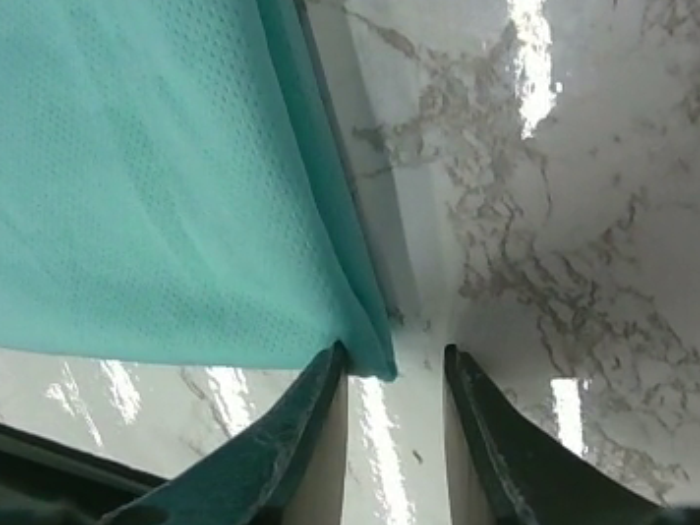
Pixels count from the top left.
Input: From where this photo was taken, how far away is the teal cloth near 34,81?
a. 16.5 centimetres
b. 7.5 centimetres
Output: a
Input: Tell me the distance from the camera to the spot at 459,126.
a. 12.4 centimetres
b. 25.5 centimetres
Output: a
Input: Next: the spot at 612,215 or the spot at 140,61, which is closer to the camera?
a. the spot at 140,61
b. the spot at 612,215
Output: b
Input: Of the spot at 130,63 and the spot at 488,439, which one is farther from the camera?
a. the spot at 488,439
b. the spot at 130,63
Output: b
